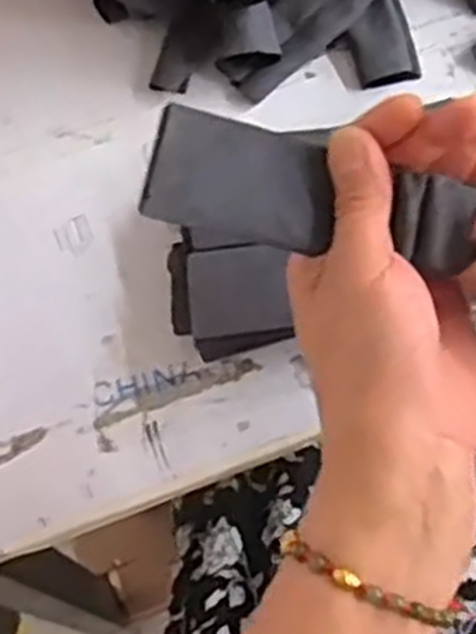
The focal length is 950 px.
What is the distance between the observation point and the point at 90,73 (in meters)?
0.555

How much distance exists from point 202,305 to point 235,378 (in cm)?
4.6

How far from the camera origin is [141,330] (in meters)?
0.499

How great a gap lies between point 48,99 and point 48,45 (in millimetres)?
36

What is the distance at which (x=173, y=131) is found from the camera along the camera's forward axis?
0.346m

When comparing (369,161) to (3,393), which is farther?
(3,393)

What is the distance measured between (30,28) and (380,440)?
14.42 inches

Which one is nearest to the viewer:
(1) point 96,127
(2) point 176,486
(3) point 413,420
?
(3) point 413,420

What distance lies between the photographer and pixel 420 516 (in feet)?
1.075

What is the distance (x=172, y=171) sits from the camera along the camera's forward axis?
34.6 centimetres

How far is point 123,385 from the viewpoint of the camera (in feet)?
1.611

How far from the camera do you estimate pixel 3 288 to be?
513 millimetres

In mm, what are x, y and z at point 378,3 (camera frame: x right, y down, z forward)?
(85, -191, 556)

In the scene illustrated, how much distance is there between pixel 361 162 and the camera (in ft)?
1.136

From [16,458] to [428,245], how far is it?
0.239 metres

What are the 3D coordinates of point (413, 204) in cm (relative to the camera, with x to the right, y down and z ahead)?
(6.6, -4.2, 35.3)

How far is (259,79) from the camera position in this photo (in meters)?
0.544

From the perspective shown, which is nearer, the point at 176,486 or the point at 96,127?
the point at 176,486

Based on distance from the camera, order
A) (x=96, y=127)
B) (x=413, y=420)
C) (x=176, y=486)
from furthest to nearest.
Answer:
(x=96, y=127) → (x=176, y=486) → (x=413, y=420)

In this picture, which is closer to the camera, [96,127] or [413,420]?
[413,420]

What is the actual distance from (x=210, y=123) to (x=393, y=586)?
175mm

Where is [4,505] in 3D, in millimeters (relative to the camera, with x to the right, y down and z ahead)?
(-109, 87, 473)

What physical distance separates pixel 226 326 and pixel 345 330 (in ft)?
0.441
